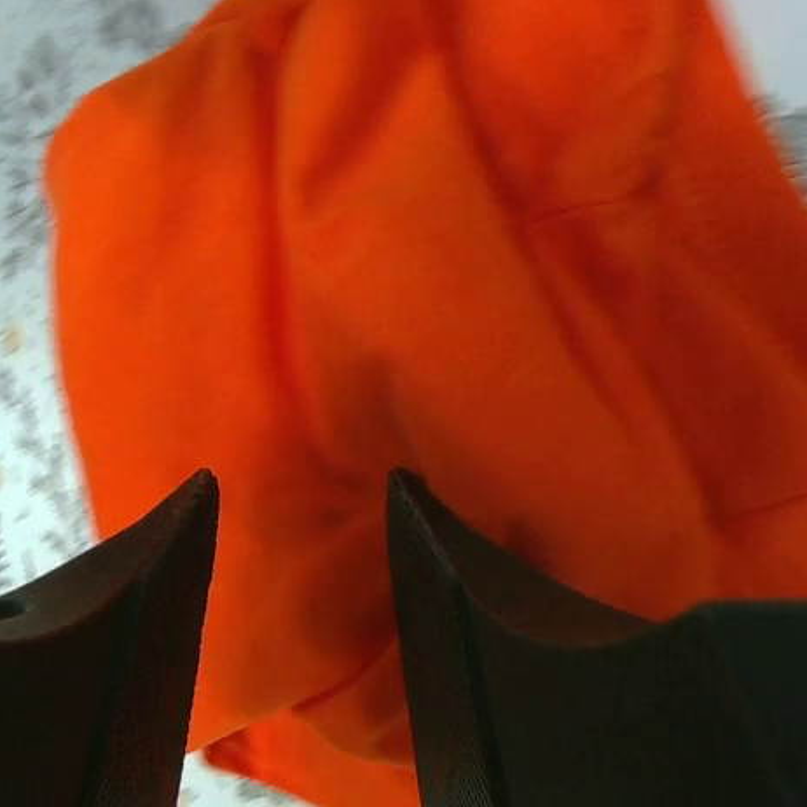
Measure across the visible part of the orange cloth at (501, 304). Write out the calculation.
Actual size ≈ 18.6 cm
Edge pixels: (91, 497), (782, 173)
Size in pixels = √((782 − 91)² + (497 − 173)²) = 763 px
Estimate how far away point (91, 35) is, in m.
0.27
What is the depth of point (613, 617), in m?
0.07
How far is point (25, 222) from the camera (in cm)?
30.3
